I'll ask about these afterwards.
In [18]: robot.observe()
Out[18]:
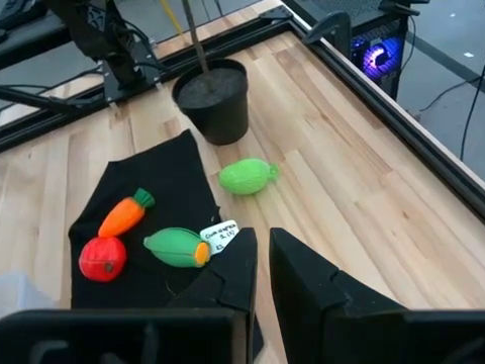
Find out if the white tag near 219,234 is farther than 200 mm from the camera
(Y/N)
Y.
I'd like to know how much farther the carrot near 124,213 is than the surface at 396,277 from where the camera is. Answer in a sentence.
The carrot near 124,213 is farther by 101 mm.
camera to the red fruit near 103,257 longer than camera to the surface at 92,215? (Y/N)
N.
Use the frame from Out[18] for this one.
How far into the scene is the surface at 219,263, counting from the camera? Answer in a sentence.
The camera is 78 mm from the surface at 219,263.
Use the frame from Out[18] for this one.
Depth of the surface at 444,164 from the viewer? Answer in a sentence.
It's roughly 422 mm from the lens.
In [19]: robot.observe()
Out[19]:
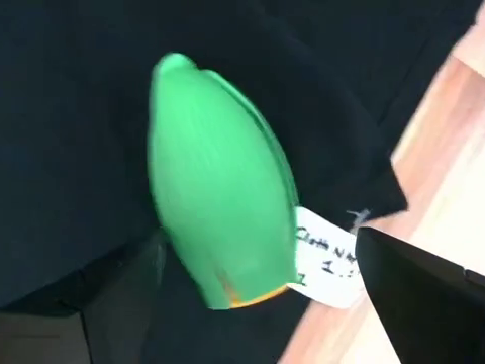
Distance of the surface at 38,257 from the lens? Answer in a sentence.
I'd say 133 mm.
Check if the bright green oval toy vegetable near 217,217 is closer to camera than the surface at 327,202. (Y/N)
Y.
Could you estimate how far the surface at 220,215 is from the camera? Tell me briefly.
Maybe 109 mm.
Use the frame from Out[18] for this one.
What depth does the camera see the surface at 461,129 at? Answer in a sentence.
I'd say 1473 mm.
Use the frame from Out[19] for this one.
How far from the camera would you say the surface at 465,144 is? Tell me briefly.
164 mm from the camera.
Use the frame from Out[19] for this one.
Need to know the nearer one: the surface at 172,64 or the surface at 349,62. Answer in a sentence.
The surface at 172,64 is the nearer one.
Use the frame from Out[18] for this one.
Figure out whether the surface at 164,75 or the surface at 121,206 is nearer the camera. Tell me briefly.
The surface at 121,206, I think.
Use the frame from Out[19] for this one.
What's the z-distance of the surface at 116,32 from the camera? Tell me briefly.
132 mm, roughly.
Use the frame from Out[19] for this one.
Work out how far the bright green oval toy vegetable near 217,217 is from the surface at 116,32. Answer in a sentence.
I'd say 87 mm.
